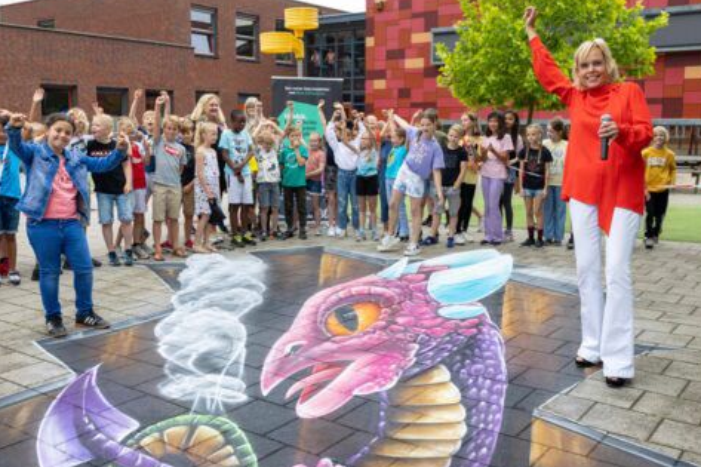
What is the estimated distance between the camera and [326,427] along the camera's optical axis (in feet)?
12.2

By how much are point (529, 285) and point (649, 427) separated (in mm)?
3639

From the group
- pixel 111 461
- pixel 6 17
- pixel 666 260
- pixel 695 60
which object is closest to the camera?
pixel 111 461

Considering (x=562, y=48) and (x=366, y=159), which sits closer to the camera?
(x=366, y=159)

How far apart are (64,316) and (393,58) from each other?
1255 inches

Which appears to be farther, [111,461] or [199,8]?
[199,8]

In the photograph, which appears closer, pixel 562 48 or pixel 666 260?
pixel 666 260

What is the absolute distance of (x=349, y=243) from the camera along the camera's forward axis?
10.0 metres

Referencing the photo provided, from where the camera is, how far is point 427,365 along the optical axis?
15.4 feet

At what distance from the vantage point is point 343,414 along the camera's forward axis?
154 inches

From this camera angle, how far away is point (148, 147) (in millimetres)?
8873

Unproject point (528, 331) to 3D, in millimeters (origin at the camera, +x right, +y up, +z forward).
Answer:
(1485, -813, 5588)

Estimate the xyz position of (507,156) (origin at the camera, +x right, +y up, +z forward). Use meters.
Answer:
(2.32, 1.14, 9.83)

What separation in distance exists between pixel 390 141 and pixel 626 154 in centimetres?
650

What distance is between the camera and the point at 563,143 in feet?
32.6

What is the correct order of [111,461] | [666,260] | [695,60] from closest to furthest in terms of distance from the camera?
[111,461] < [666,260] < [695,60]

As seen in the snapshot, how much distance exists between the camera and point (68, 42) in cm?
2522

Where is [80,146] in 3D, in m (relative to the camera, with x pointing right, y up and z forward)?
(-2.36, 0.77, 5.84)

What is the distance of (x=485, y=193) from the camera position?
9.89 m

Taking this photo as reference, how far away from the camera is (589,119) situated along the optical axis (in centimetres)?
436

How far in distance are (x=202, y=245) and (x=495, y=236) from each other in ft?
14.1

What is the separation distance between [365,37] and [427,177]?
30.2 meters

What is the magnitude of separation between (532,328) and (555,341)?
0.37 m
